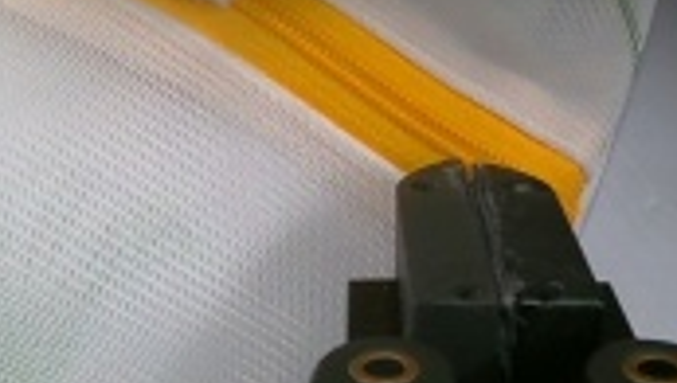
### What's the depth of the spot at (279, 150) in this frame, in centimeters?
11.3 cm

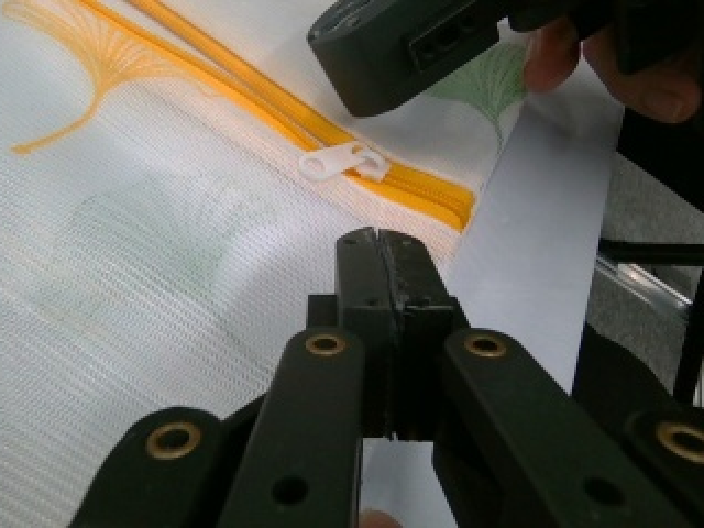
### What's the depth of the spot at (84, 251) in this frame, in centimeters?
9.4 cm

